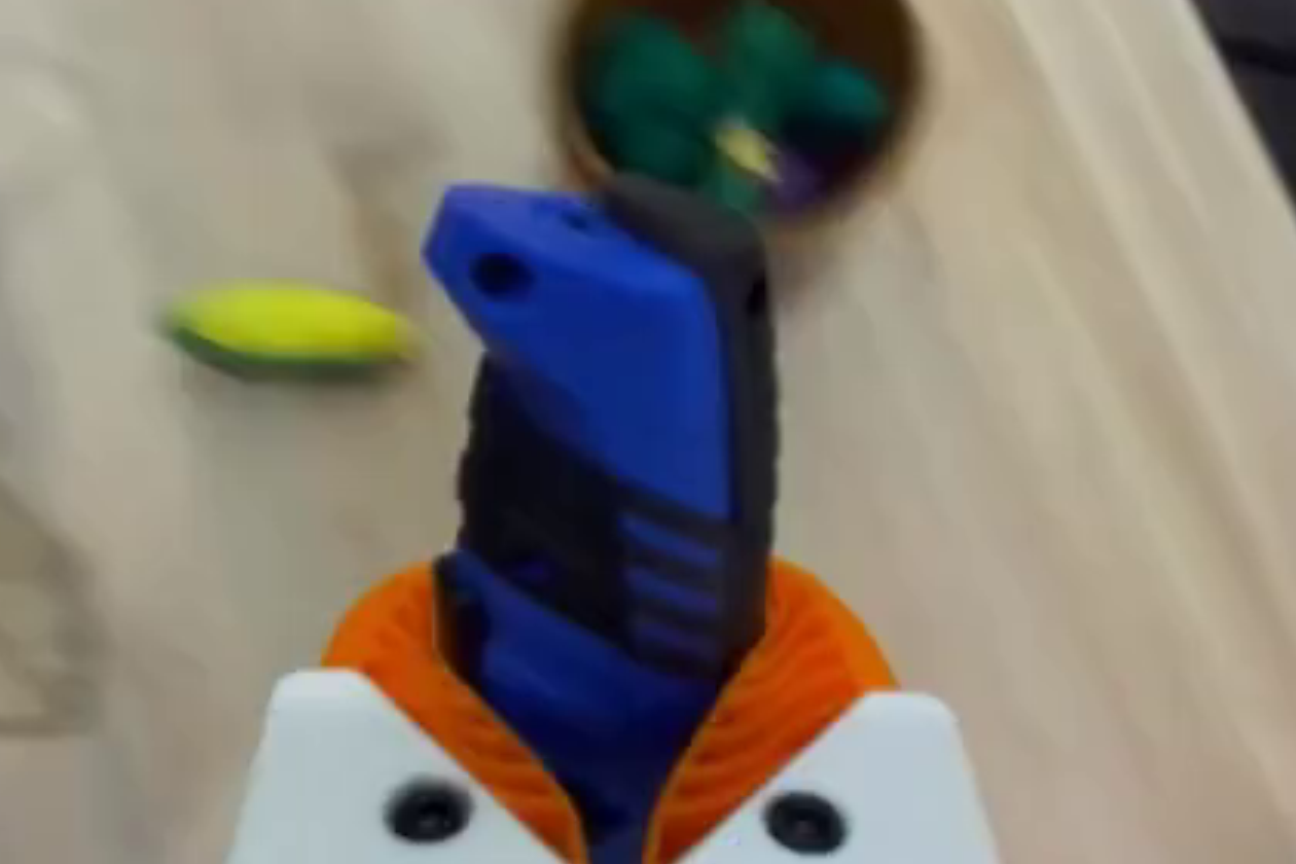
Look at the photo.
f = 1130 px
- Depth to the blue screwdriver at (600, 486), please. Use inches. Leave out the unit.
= 5.8
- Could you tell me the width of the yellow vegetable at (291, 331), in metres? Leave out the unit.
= 0.037
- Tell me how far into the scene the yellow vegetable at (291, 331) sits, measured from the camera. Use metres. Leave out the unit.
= 0.439
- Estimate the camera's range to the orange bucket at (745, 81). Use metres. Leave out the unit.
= 0.462
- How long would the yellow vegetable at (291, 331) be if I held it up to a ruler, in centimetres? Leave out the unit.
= 9.6
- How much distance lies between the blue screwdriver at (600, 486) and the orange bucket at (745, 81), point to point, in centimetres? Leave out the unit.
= 36.2
